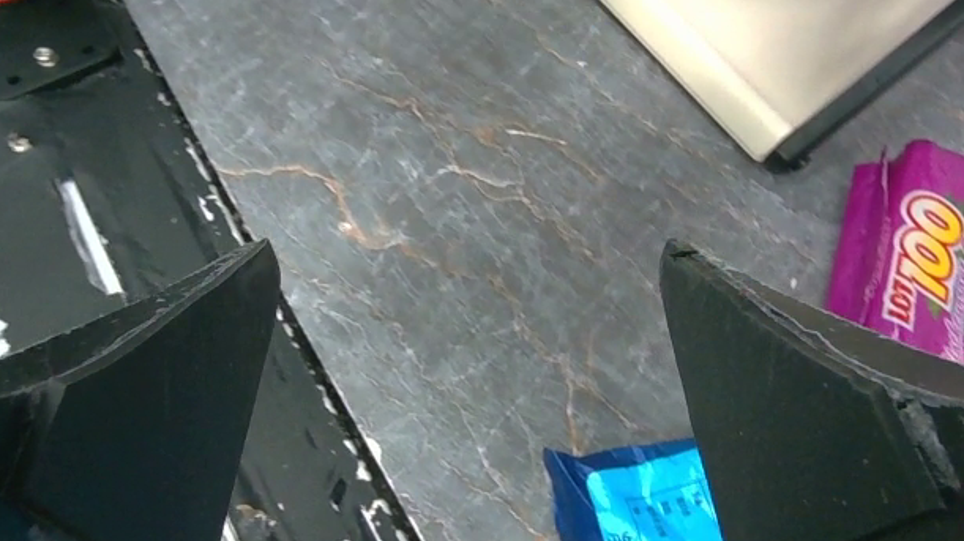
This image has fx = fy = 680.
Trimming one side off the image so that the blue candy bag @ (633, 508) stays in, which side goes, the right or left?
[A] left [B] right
A

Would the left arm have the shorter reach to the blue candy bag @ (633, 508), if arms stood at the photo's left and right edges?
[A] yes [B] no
B

